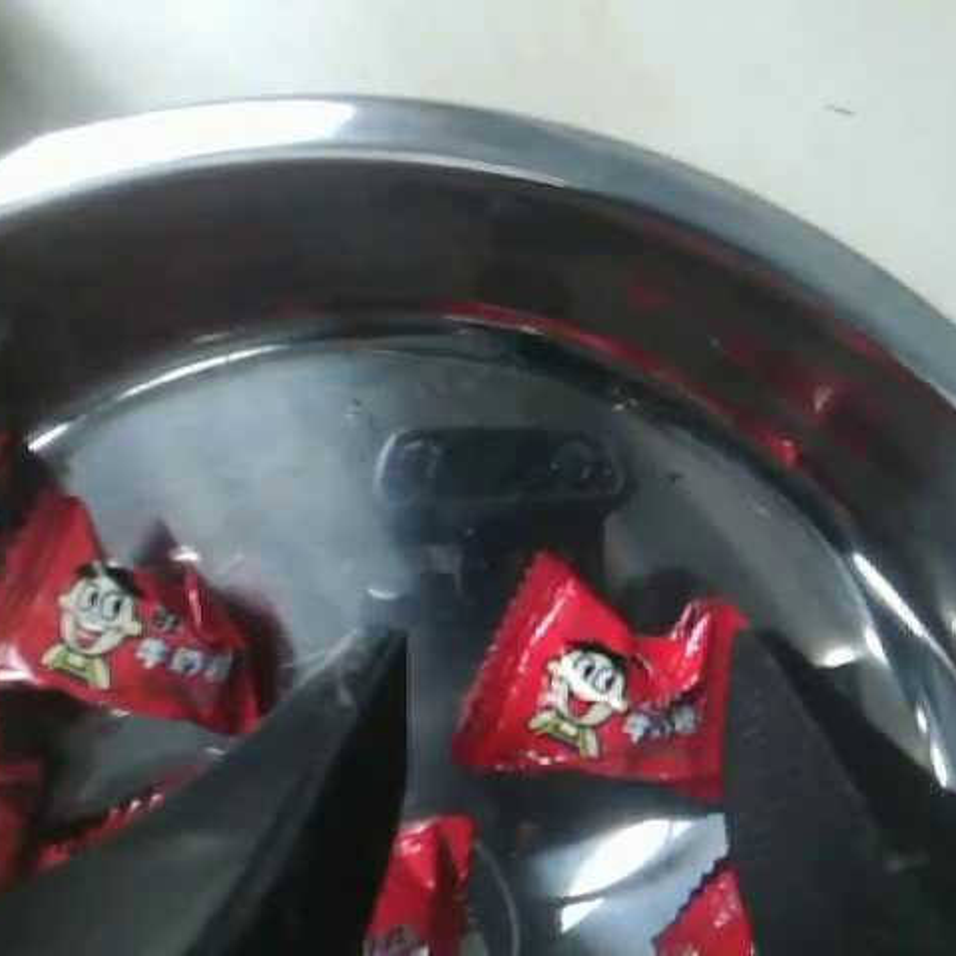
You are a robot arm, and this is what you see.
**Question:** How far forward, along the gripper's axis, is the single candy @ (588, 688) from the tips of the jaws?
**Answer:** 1.9 cm

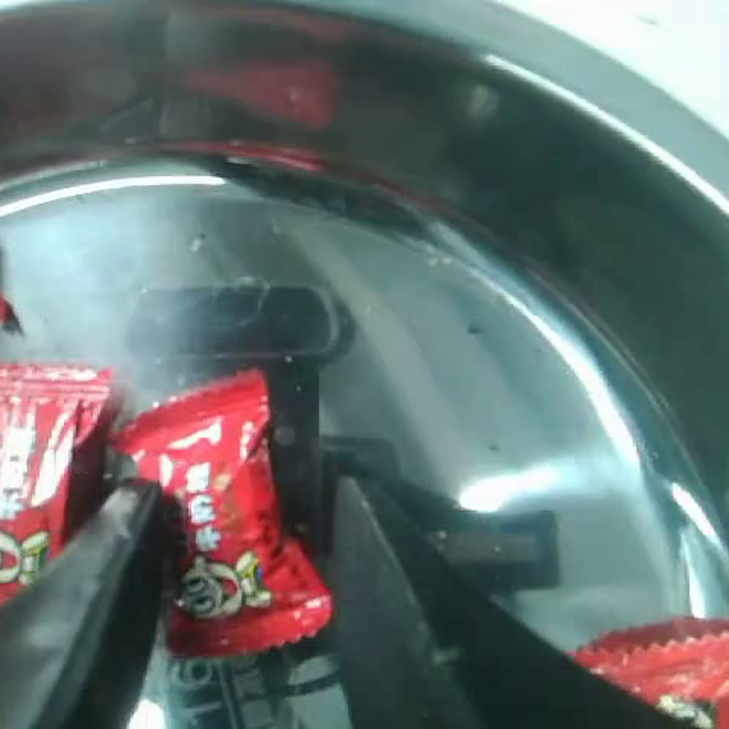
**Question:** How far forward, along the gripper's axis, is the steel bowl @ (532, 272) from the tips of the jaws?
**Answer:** 2.0 cm

